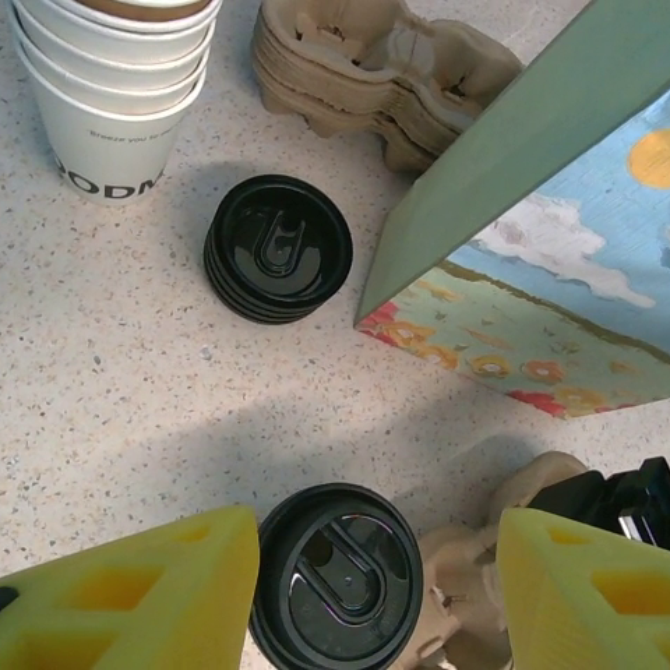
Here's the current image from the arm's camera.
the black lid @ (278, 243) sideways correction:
2.6 in left
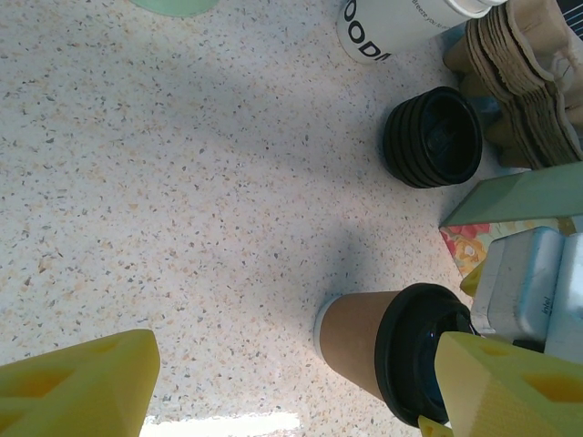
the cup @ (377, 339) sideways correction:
1.9 in right
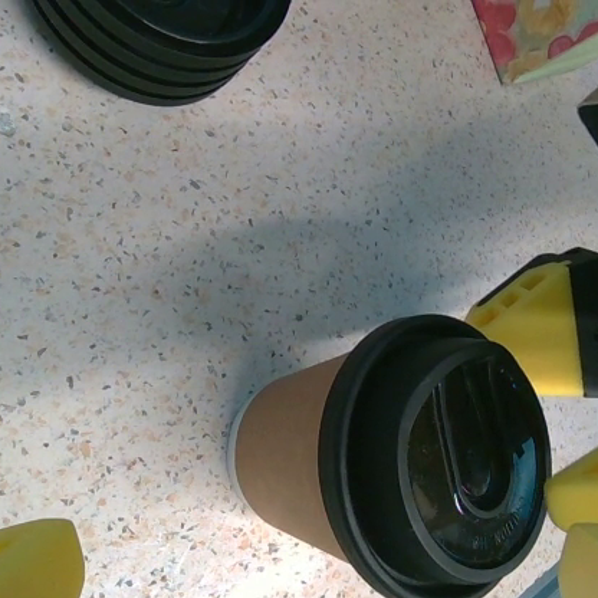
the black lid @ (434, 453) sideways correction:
1.2 in right
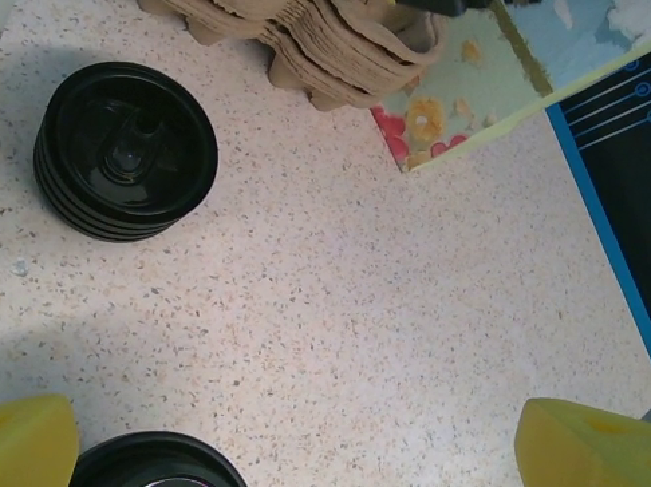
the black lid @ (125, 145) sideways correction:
3.6 in left
